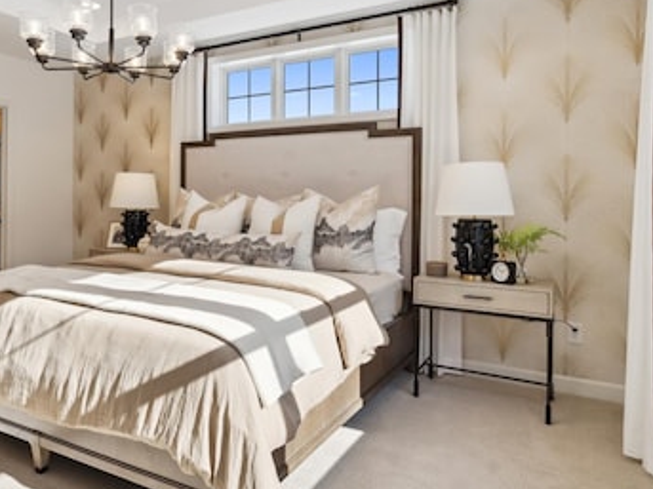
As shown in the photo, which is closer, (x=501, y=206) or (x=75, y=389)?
(x=75, y=389)

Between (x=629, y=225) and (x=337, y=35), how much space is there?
88.3 inches

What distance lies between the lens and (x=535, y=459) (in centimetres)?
264

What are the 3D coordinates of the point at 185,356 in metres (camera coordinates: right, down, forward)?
(-0.49, 0.38, 1.84)

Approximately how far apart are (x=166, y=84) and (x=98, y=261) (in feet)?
7.00

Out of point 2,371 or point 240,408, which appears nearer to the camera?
point 240,408

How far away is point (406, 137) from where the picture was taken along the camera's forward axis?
12.2 ft

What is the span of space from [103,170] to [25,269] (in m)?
2.48

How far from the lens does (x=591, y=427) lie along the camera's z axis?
3038 millimetres

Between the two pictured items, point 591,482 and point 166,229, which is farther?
point 166,229

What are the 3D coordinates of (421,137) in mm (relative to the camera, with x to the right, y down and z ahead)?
(613, -722, 3692)

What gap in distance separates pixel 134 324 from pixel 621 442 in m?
2.34

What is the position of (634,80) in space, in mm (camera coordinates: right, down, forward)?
(1702, -934, 3236)

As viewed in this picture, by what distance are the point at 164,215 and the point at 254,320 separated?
3.02m

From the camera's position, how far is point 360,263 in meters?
3.43

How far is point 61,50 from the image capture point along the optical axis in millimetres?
4353

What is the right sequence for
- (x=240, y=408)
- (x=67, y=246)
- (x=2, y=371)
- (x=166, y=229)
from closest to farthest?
(x=240, y=408) < (x=2, y=371) < (x=166, y=229) < (x=67, y=246)

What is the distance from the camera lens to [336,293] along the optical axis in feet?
8.84

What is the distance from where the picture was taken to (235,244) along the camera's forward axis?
339cm

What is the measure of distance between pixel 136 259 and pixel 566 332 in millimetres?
2629

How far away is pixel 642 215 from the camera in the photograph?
258 cm

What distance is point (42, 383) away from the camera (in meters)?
2.03

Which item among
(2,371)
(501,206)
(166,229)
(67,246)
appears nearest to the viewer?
(2,371)
